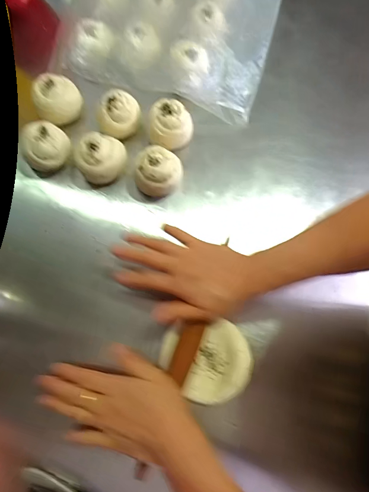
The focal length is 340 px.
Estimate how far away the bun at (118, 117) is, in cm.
51.0
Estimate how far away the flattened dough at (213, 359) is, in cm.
42.3
